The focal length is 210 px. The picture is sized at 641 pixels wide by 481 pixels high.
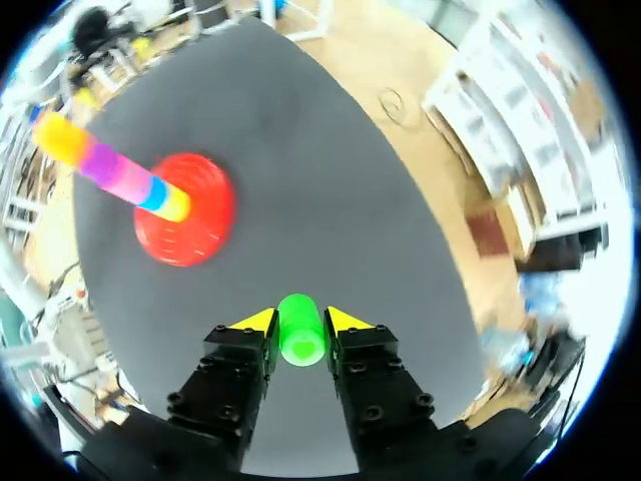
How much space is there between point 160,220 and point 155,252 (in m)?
0.05

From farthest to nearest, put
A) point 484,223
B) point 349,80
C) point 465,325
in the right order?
point 349,80 → point 484,223 → point 465,325

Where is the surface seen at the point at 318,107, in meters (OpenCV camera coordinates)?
(0.018, -0.219, 0.321)

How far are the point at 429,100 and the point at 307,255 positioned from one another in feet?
5.14

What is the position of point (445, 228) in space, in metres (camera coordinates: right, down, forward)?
(0.827, -0.031, 1.097)

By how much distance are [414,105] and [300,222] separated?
1523 millimetres

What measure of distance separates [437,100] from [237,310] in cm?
168.2

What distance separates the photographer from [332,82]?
1.080 ft

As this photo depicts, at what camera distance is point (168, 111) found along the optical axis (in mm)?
310

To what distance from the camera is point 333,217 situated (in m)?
0.30

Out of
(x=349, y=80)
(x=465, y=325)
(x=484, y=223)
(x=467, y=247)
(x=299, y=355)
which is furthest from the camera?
(x=349, y=80)

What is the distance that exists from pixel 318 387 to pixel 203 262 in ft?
0.86

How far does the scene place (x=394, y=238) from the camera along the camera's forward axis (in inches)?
11.82

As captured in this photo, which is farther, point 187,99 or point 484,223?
point 484,223

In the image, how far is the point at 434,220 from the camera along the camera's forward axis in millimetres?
305

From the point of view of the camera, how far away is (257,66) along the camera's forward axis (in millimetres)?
329

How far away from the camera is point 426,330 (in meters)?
0.28

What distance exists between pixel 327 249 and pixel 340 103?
0.26m

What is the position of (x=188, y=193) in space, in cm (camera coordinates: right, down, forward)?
(-17.3, -5.8, 26.8)

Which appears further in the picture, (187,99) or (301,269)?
(187,99)

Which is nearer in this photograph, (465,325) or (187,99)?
(465,325)

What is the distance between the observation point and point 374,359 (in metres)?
0.07

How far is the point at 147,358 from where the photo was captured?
0.824 feet
